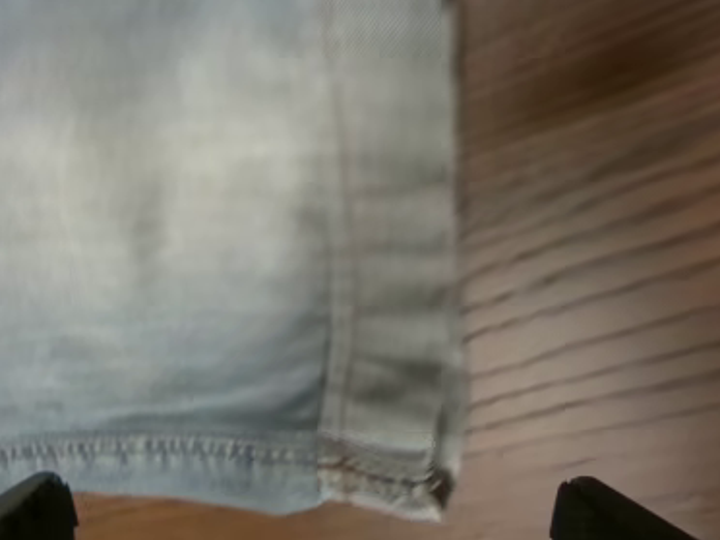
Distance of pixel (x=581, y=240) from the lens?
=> 15.5 centimetres
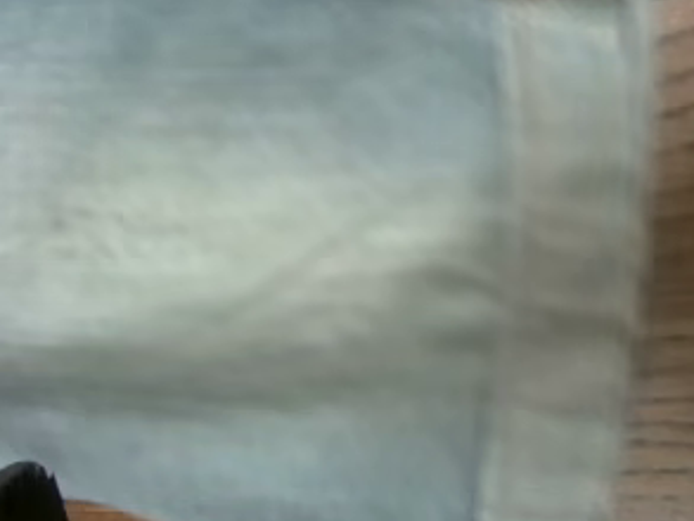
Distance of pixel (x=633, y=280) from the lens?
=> 20.3 centimetres
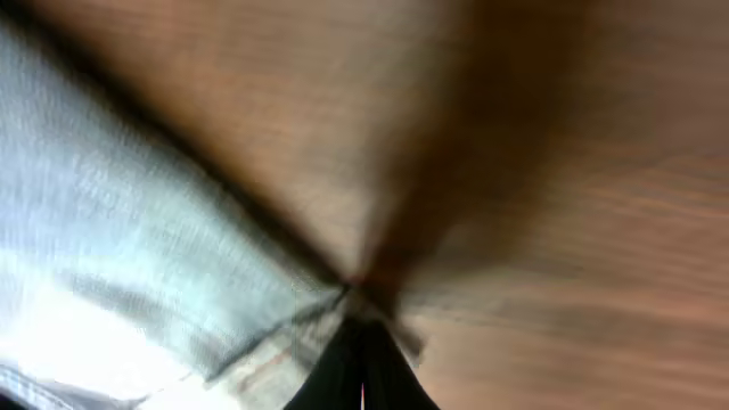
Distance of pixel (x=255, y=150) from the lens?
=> 7.5 centimetres
